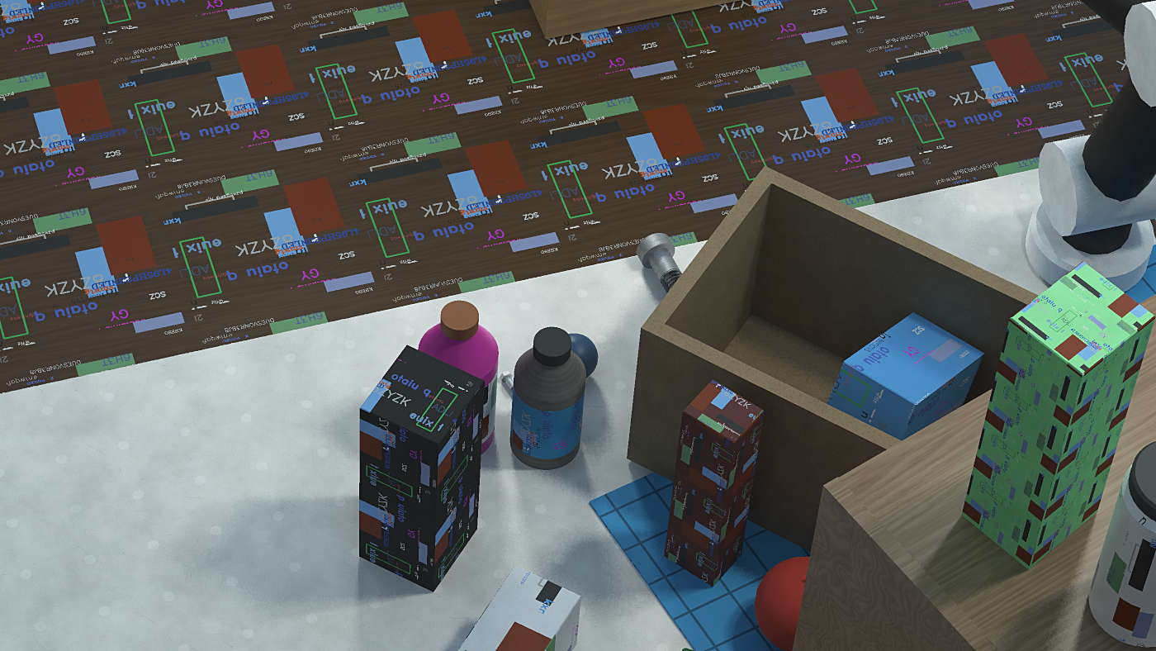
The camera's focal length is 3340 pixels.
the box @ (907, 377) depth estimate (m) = 2.61
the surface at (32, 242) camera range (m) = 3.64
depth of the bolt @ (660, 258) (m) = 2.83
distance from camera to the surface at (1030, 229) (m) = 2.86
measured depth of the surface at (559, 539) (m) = 2.67
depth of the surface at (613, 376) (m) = 2.78
